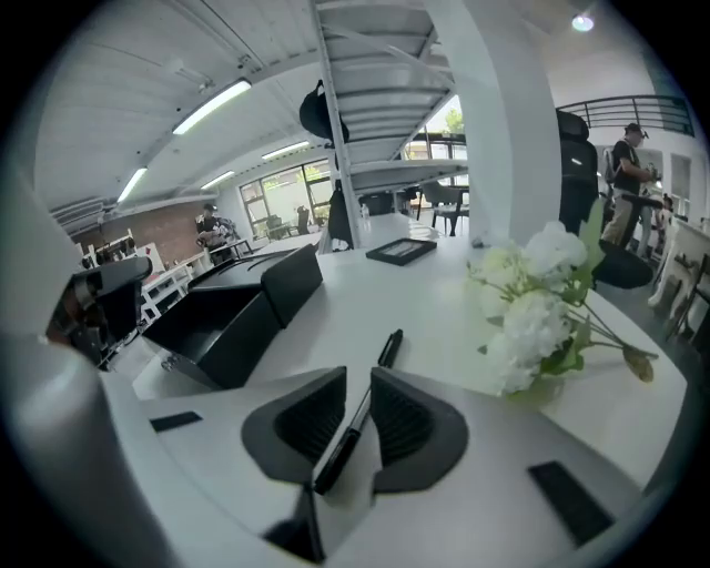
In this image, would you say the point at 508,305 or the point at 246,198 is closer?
the point at 508,305

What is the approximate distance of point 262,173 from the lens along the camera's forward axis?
12.889ft

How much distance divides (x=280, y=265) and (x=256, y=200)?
5542 millimetres

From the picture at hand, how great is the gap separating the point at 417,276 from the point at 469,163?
513mm

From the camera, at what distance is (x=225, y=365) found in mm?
125

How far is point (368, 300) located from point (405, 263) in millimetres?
142

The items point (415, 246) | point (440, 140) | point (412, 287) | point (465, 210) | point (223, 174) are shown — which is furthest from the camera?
point (440, 140)

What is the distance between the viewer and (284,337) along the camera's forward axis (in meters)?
0.201

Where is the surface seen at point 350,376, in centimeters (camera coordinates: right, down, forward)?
(-0.8, 8.4, 14.2)

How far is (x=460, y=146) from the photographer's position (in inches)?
140.70

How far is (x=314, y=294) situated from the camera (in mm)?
290

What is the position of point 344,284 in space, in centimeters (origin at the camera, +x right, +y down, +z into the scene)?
(-2.6, -0.1, 30.7)

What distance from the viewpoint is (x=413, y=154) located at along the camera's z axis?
4.055m

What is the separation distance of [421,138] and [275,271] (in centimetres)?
602.1

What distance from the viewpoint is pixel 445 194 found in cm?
117.6

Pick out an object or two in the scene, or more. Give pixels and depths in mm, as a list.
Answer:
- slim black pen (384, 352): 155 mm

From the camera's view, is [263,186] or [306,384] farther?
[263,186]

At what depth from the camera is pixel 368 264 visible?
1.220 feet
